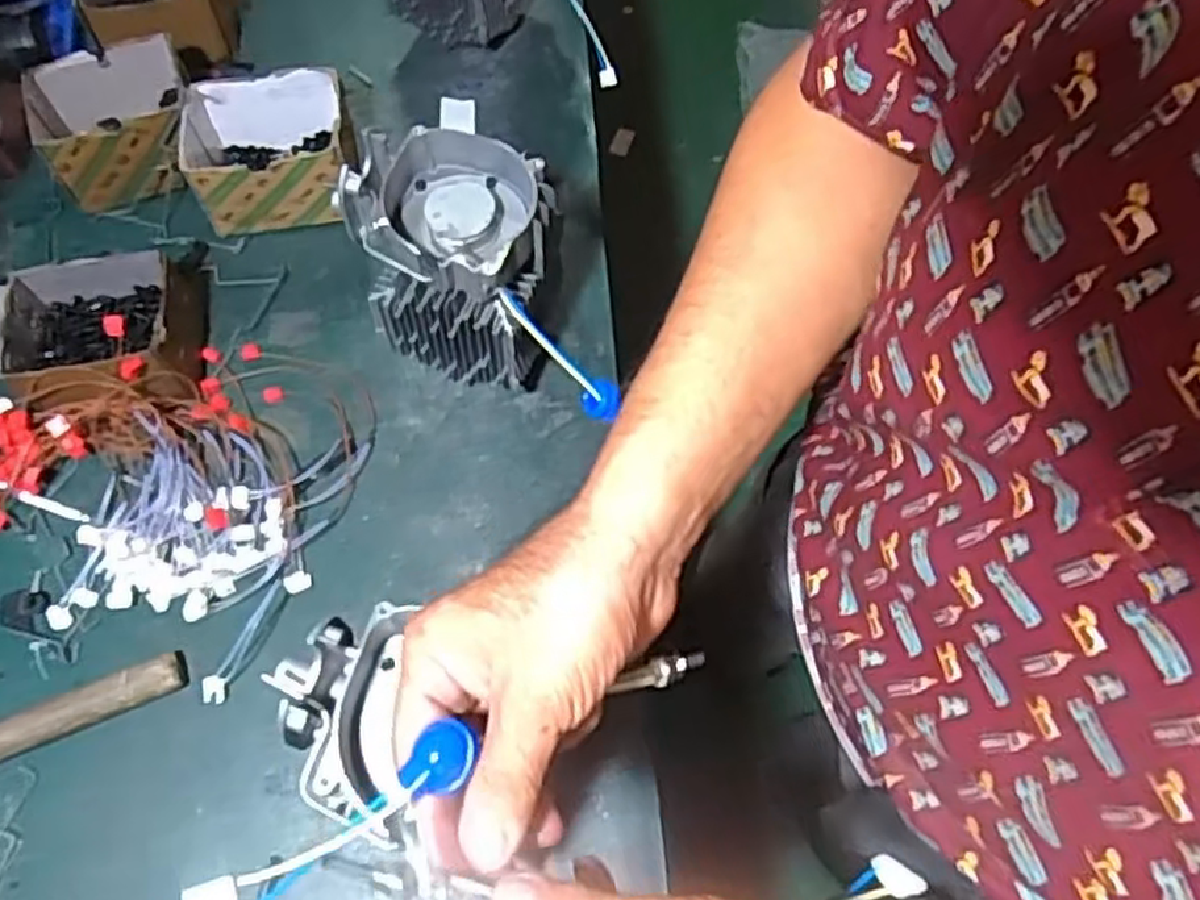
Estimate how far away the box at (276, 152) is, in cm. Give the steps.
Endpoints: (177, 152), (353, 152)
Real span ≈ 16.7 cm
Span in pixels = 353 - 177 = 176 px
Focal length ≈ 920 px
Depth = focal length × real span / span in pixels = 920 × 16.7 / 176 = 87.3 cm
